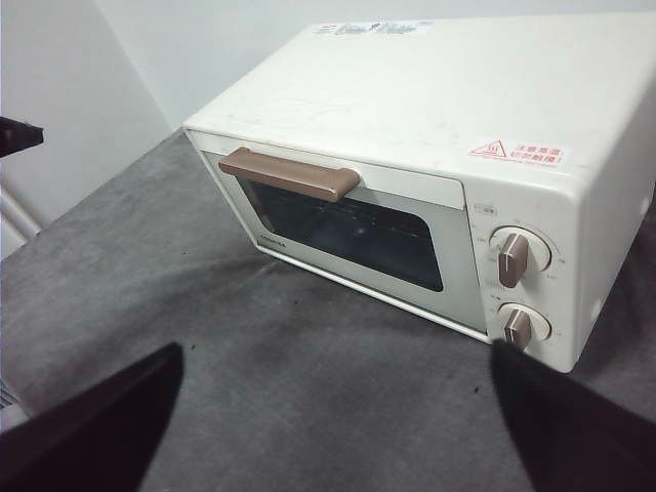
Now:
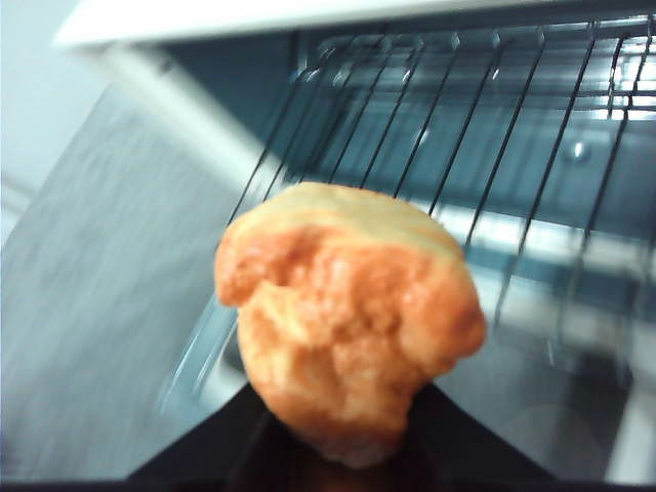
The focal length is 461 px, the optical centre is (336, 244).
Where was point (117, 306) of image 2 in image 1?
[121, 297]
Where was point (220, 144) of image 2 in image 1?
[244, 200]
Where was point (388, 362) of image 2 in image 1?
moved
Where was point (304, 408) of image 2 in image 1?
moved
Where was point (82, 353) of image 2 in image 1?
[83, 323]
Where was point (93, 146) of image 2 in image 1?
[130, 185]
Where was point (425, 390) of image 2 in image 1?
on the gripper
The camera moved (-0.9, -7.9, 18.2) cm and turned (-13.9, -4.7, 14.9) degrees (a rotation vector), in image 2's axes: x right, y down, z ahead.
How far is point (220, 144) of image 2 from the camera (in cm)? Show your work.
In image 1: (244, 200)
Lens distortion: small
With the camera's turn undone = (244, 200) rotated by (13.9, 4.7, -14.9) degrees = (256, 107)
Disparity in y = 107 - 144 = -37 px
Pixels from centre = 107 - 244 = -137 px
Depth = (focal length × move down - pixels from centre × move ahead) / disparity = (461 × (-7.9) - (-137) × 18.2) / (-37) = (-3641.9 - (-2493.4)) / (-37) = -1148.5 / (-37) = 31.0 cm
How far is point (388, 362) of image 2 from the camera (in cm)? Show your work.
In image 1: it moved, so can't triangulate
Depth ≈ 7.6 cm
